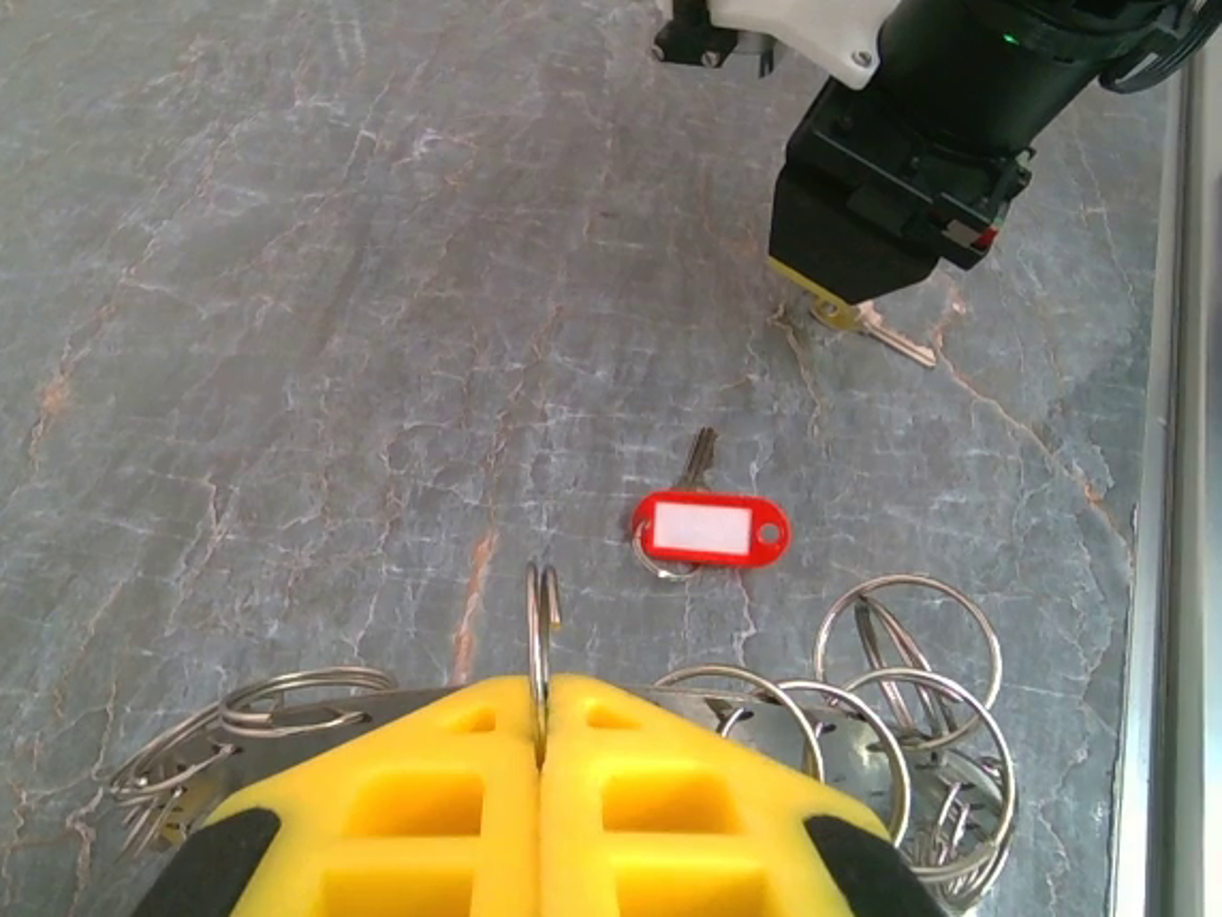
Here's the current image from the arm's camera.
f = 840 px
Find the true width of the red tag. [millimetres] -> 21 millimetres.
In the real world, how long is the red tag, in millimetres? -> 49 millimetres.
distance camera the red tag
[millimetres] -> 266 millimetres.
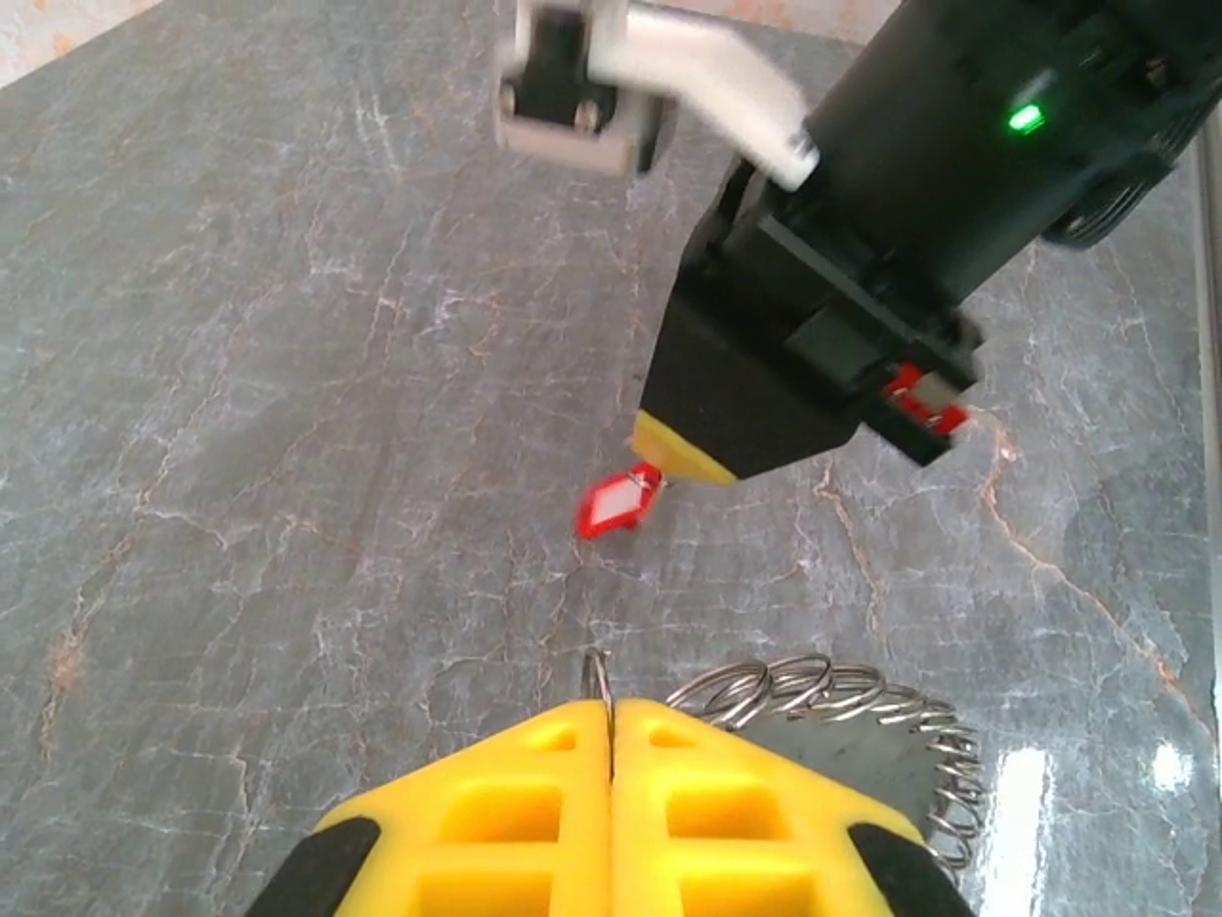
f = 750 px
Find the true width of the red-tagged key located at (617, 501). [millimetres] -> 20 millimetres.
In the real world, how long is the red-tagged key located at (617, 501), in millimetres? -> 35 millimetres.
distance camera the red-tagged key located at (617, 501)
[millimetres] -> 268 millimetres.
